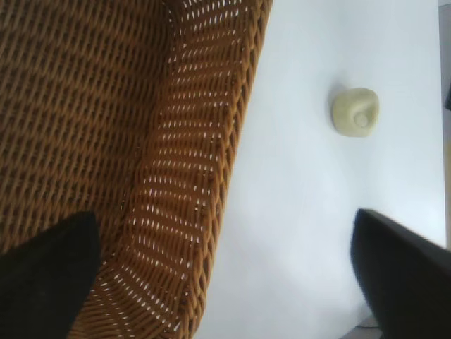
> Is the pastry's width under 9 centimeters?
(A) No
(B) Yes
B
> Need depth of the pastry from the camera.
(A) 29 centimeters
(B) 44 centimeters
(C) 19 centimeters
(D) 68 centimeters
B
